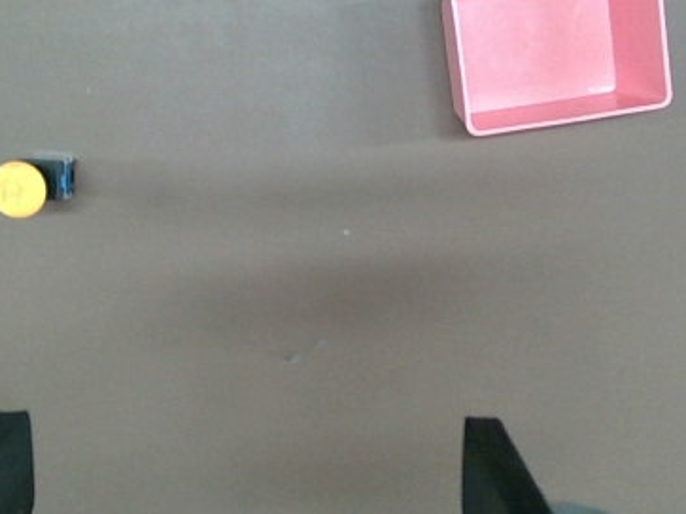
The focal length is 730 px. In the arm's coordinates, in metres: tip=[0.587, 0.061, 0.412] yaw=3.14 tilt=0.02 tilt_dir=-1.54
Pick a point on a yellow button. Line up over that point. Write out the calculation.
Yellow button: pixel (16, 186)
Where the gripper would land: (285, 192)
Gap right in the image ≈ -0.181 m
Gap up in the image ≈ 0.018 m
Image right, in the arm's axes = (cos(yaw), sin(yaw)) = (cos(3.14), sin(3.14)) = (-1.000, 0.002)
Image up, in the arm's axes = (-sin(yaw), cos(yaw)) = (-0.002, -1.000)
Move = gap right * image right + gap up * image up = -0.181 * (-1.000, 0.002) + 0.018 * (-0.002, -1.000) = (0.181, -0.018) m
New position = tip + move = (0.587, 0.061) + (0.181, -0.018) = (0.768, 0.043) m
Distance to move = sqrt(0.181^2 + (-0.018)^2) = 0.182 m
Already lined up (within 0.02 m)? 0.182 >= 0.02, so no
